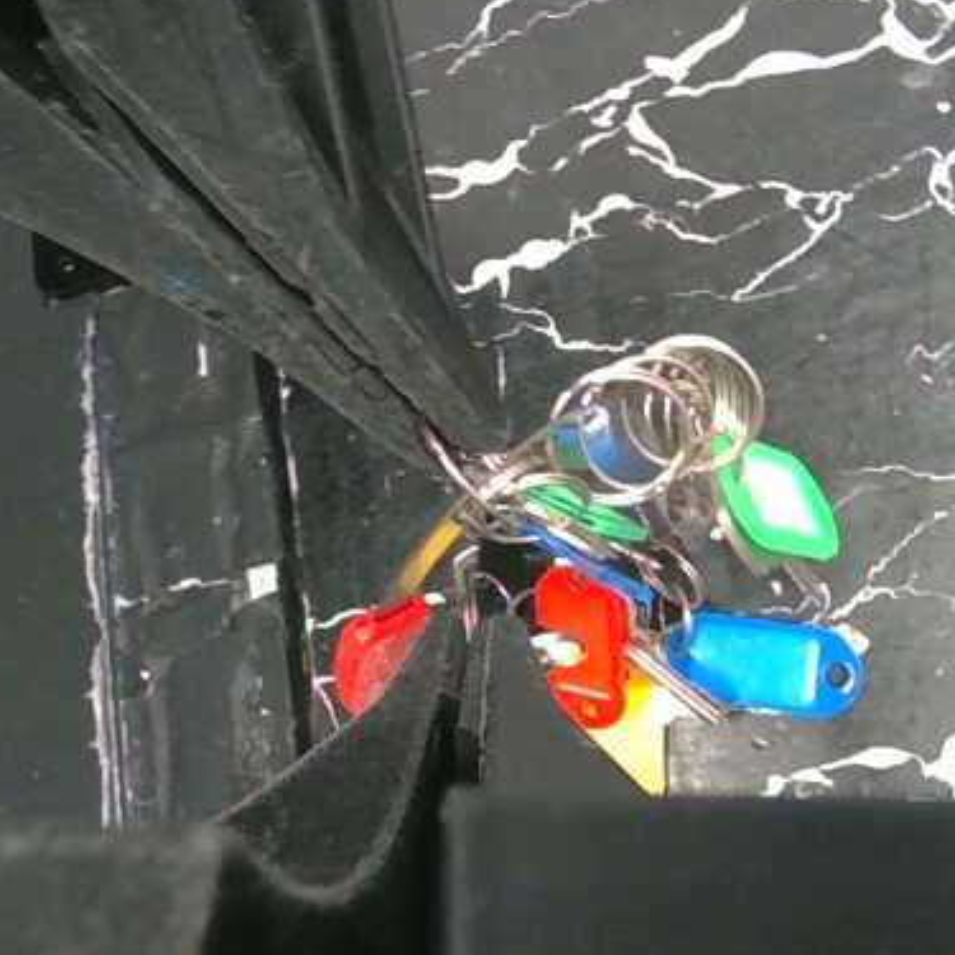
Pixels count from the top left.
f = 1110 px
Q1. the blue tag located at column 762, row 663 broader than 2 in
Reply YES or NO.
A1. NO.

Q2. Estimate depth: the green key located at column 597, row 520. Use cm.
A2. 18 cm.

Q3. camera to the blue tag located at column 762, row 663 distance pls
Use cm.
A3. 27 cm.

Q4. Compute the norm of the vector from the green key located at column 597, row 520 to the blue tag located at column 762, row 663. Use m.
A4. 0.10 m.

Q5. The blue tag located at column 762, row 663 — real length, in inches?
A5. 2 in.

